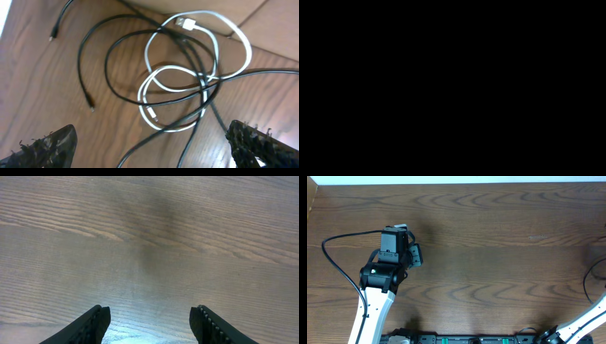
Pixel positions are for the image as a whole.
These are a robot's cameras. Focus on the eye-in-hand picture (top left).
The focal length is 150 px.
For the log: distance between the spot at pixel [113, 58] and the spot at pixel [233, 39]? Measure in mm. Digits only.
186
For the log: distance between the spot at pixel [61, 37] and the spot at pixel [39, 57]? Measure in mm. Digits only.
62
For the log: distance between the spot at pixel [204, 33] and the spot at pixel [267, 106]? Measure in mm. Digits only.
132
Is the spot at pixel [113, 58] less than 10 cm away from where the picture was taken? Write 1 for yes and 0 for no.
0
